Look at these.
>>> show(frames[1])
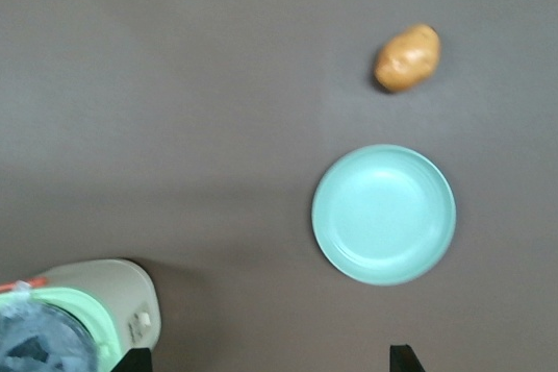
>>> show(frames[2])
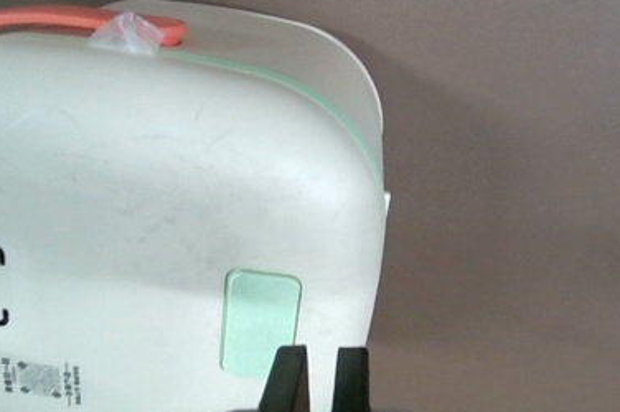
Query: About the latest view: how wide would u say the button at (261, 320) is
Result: ~0.025 m
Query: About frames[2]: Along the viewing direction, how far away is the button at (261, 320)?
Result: ~0.220 m
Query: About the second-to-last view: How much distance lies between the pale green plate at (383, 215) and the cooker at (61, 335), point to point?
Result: ~0.430 m
